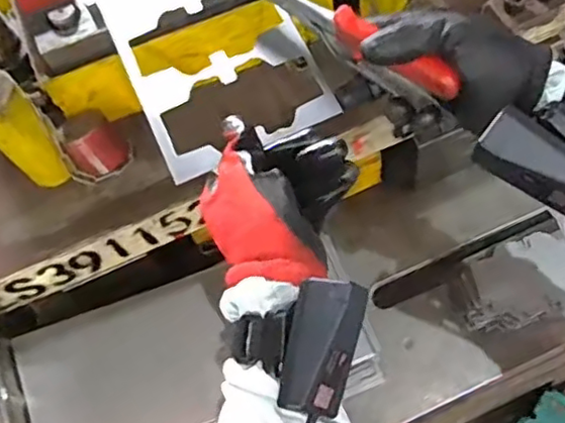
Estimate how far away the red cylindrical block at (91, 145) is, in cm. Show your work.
Endpoints: (71, 117), (114, 174)
True span ≈ 5.5 cm
Span in pixels = √((114 - 71)² + (174 - 117)²) = 71 px
Focal length ≈ 620 px
Distance from the camera = focal length × true span / span in pixels = 620 × 5.5 / 71 = 48.0 cm
